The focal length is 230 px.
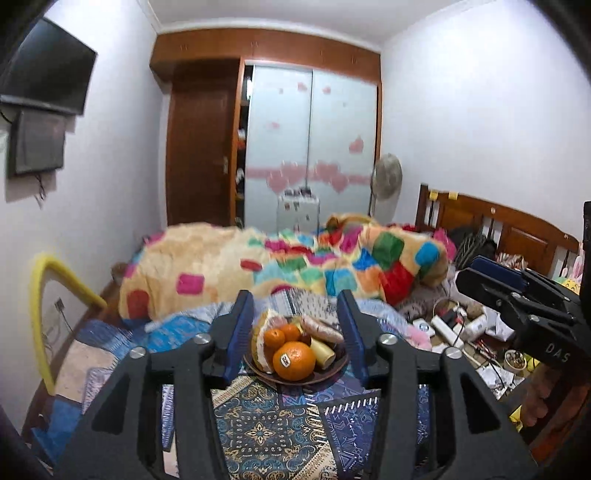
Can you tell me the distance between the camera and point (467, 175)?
119.7 cm

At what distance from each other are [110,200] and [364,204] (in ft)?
8.183

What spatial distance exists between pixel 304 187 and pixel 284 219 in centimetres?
38.4

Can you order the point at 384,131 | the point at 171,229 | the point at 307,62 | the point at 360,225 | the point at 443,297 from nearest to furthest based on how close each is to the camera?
1. the point at 443,297
2. the point at 171,229
3. the point at 360,225
4. the point at 307,62
5. the point at 384,131

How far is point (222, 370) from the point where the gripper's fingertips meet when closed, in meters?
0.070

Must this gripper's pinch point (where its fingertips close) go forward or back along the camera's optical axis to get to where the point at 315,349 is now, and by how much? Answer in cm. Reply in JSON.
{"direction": "forward", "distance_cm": 21.8}

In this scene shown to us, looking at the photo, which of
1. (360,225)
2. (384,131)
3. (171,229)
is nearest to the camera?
(171,229)

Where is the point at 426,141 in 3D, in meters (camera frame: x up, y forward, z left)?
(0.814, 1.568, -1.102)

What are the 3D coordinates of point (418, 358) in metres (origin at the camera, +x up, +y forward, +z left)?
(-0.043, 0.065, -0.044)

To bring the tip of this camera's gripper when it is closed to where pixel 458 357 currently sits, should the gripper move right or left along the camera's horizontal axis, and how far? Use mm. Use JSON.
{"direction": "right", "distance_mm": 59}

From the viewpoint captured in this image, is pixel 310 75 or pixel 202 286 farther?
pixel 310 75

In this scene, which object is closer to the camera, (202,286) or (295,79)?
(202,286)

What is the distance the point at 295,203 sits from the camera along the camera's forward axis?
1.935m

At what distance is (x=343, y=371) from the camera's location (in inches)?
13.57

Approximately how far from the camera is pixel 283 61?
179.8 centimetres

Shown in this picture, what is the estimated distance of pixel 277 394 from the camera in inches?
11.60

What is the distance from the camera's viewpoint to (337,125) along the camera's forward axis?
214.6cm

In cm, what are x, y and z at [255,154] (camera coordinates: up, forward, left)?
(81.7, 210.3, 40.0)

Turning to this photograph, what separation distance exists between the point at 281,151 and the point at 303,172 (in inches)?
12.00

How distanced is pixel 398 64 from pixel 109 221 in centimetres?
307.8

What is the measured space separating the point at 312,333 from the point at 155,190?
276.3 cm

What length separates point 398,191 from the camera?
2.036 meters

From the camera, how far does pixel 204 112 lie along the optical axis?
91.32 inches

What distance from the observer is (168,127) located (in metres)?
2.270

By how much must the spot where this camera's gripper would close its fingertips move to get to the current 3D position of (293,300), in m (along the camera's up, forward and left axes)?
(-0.139, 0.489, 0.009)

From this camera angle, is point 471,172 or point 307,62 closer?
point 471,172

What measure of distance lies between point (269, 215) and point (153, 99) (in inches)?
77.83
